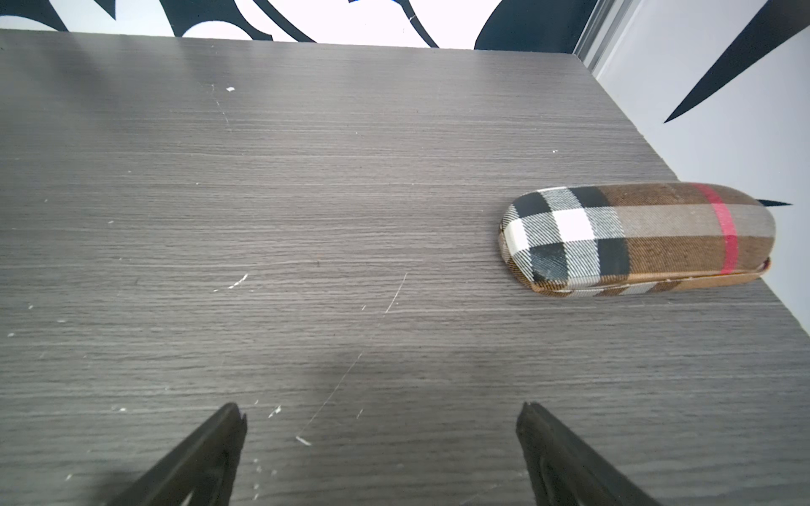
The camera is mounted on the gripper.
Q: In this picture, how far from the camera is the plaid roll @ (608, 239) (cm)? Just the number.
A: 14.8
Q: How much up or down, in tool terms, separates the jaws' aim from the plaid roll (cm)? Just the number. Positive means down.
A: -2.8
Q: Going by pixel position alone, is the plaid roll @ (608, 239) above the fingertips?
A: yes
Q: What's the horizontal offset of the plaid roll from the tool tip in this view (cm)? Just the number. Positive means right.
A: +11.2
